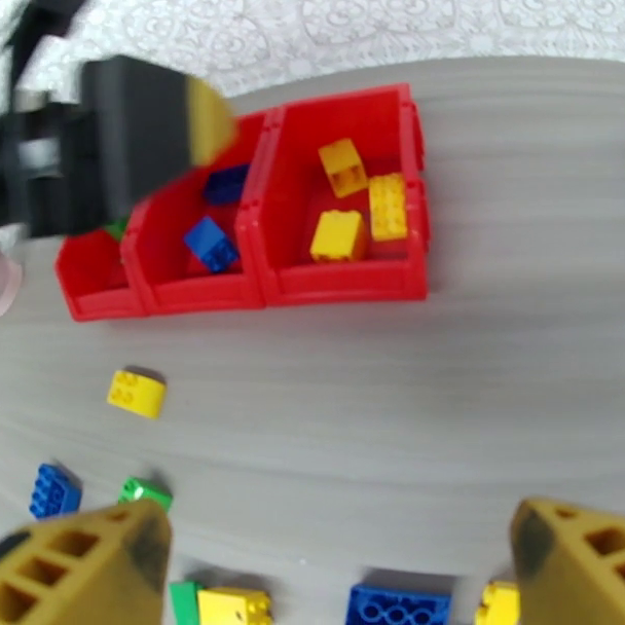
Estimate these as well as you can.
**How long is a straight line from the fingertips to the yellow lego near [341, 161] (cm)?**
Close to 32.3 cm.

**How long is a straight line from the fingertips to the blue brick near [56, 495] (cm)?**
Close to 38.8 cm.

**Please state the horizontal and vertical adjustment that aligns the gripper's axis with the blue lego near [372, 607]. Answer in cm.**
Move 1.5 cm right and 17.8 cm down.

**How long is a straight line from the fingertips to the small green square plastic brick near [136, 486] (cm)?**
Close to 27.4 cm.

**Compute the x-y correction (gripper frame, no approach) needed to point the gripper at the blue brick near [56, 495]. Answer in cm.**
Shift 28.6 cm left and 21.8 cm down.

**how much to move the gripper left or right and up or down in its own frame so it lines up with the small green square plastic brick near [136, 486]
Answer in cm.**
Shift 16.7 cm left and 16.8 cm down.

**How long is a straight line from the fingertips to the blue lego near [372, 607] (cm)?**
Close to 18.7 cm.

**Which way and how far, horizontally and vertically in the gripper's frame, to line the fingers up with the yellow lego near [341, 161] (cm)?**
It's 0.5 cm left and 3.8 cm up.

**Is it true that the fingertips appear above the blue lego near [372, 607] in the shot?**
Yes.

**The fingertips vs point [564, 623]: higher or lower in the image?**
The fingertips are higher in the image.

